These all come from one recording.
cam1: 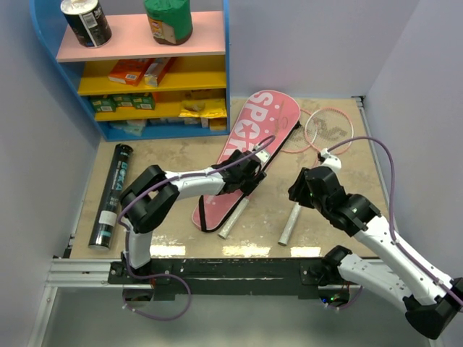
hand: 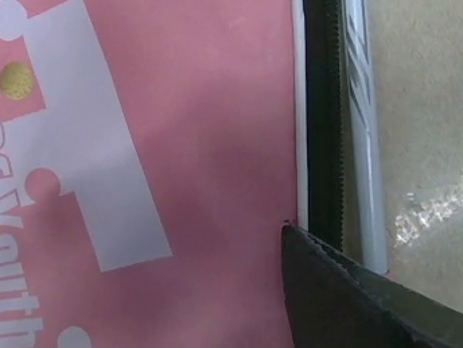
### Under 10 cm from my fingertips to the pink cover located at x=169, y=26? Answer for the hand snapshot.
yes

